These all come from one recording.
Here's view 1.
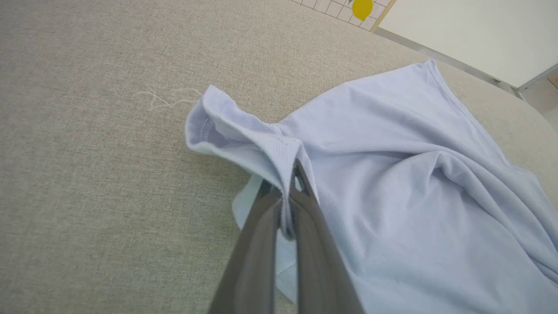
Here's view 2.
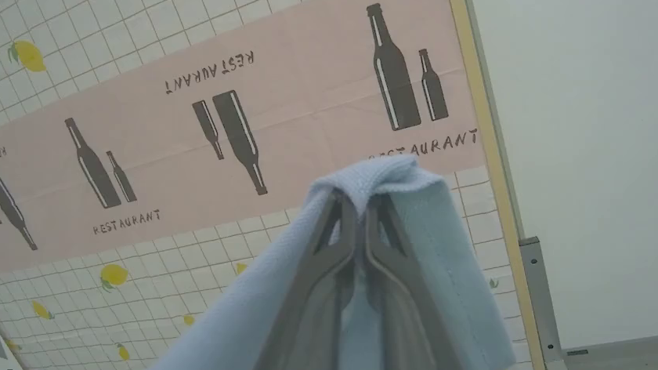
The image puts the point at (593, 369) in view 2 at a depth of eighty-five centimetres.
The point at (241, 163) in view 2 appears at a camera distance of sixty-eight centimetres.
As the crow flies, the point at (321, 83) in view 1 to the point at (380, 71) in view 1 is eleven centimetres.
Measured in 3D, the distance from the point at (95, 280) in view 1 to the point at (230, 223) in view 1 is nine centimetres.
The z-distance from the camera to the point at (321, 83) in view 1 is twenty-five centimetres.
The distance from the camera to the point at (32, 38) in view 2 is sixty-eight centimetres.
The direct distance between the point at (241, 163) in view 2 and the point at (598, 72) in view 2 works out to sixty-five centimetres.
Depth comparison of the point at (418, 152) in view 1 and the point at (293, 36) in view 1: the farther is the point at (293, 36) in view 1.
